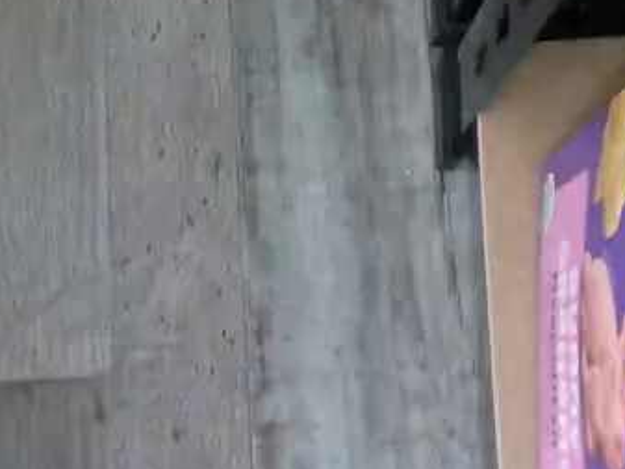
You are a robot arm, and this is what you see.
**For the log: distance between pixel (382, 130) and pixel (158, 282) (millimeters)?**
116 millimeters

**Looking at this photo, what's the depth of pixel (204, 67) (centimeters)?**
48.2 centimeters

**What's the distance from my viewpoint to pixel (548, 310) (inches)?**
14.4 inches

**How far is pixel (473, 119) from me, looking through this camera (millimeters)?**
420 millimeters

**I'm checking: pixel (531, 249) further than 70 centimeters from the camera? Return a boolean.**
false

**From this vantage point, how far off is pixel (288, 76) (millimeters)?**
484 millimeters

